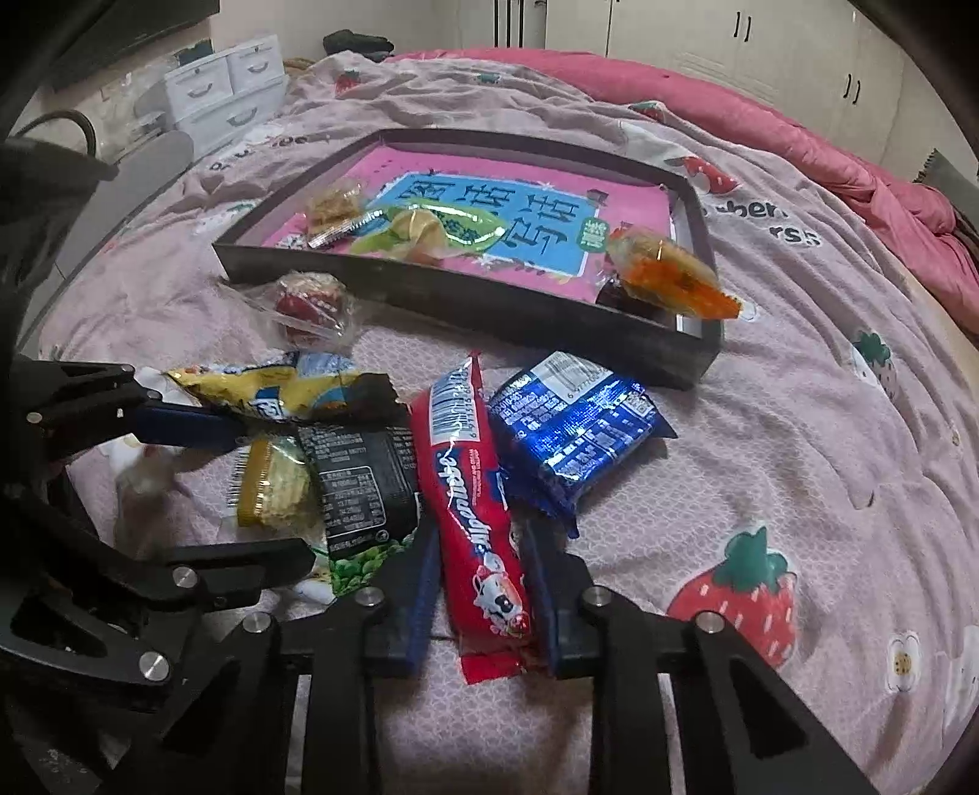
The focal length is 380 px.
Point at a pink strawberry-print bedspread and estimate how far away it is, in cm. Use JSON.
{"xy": [795, 458], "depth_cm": 12.3}
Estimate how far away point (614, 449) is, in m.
0.12
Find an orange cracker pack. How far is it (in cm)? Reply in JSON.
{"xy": [673, 276], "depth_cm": 12.5}
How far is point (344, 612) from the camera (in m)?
0.07
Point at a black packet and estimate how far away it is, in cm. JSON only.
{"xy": [361, 483], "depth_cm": 11.2}
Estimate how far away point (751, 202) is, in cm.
23.5
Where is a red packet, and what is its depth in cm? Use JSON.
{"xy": [477, 489], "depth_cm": 10.7}
